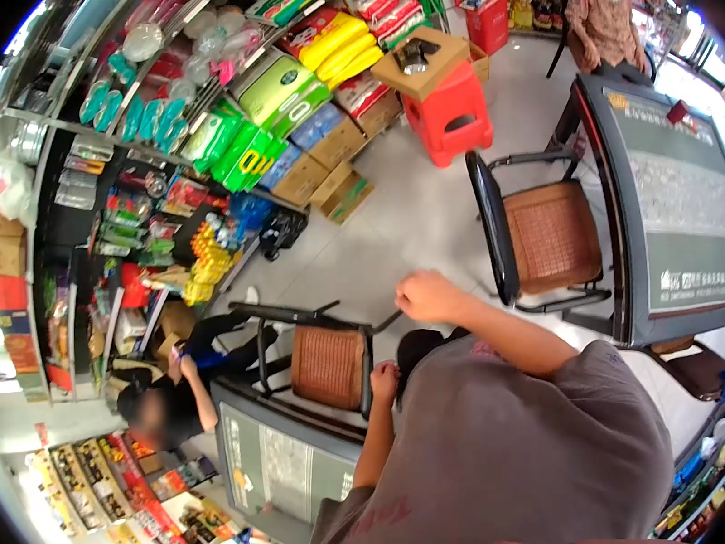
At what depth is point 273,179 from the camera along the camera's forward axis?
1.38 metres

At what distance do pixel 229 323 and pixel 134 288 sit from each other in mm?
714

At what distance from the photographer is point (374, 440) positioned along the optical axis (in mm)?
507

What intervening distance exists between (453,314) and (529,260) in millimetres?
652

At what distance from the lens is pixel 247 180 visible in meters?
1.11

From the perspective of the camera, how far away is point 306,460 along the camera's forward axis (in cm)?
88.2

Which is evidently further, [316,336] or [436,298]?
[316,336]

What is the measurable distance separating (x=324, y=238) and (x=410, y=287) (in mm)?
1265

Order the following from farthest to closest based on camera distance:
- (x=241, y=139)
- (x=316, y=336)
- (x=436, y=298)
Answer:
(x=316, y=336) → (x=241, y=139) → (x=436, y=298)

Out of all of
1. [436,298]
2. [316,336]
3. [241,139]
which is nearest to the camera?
[436,298]

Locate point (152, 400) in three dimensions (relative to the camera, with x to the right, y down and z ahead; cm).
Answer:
(-95.3, 57.3, 88.8)

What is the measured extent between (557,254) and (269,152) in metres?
1.23

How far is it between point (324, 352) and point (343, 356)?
0.09 meters

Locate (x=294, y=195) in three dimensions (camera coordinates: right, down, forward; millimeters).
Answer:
(-407, -457, 1582)

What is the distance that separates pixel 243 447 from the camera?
996mm

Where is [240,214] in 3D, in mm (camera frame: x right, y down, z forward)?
(-739, -351, 1555)

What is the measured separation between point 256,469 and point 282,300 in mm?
1162

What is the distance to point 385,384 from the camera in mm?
633

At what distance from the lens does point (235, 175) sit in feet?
3.48

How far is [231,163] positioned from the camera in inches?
40.34

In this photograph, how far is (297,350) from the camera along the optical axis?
4.024 feet
